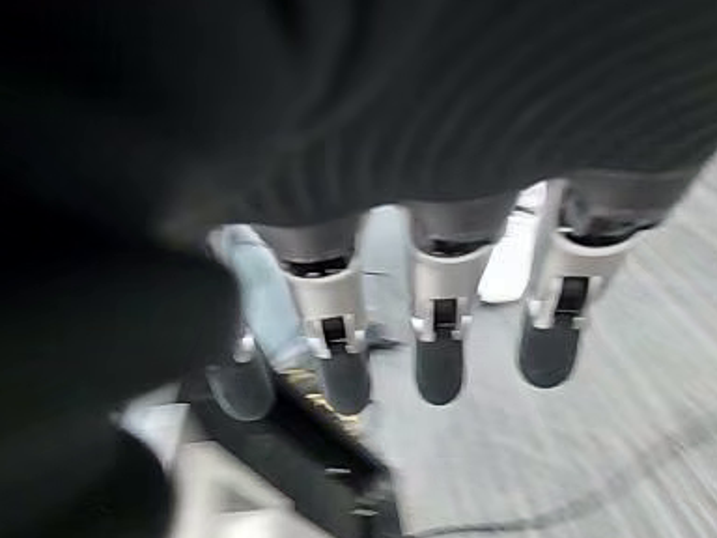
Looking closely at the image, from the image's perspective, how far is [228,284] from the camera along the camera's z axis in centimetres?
7.6

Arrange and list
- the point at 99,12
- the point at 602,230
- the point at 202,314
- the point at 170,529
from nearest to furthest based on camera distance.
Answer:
the point at 99,12 → the point at 202,314 → the point at 170,529 → the point at 602,230

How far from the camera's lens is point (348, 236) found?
0.437 feet

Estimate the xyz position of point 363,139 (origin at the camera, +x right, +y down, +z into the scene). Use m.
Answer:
(0.000, -0.014, 0.071)

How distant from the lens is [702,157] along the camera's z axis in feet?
0.285

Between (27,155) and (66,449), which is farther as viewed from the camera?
(66,449)

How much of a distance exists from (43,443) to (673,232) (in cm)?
74.5

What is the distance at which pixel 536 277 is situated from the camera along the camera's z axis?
0.152 m

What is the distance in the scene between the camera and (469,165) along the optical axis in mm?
78

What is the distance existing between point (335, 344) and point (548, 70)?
0.111 meters

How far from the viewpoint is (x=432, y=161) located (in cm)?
7.6

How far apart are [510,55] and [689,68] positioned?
0.067 feet

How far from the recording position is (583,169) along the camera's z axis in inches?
3.35

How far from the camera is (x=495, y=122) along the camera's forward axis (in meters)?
0.072

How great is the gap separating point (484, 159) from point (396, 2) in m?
0.025

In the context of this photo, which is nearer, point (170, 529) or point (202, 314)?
point (202, 314)

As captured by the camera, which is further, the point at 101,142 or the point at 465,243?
the point at 465,243

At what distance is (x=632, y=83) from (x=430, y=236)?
72 mm

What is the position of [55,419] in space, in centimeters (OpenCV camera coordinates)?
(-3.3, 1.6, 6.2)

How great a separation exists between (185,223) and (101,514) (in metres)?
0.045

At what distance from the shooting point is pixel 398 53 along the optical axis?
6.2 centimetres

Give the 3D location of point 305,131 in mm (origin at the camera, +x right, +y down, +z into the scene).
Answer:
(-6, -14, 67)

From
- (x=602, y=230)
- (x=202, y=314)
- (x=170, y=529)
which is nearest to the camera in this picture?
(x=202, y=314)
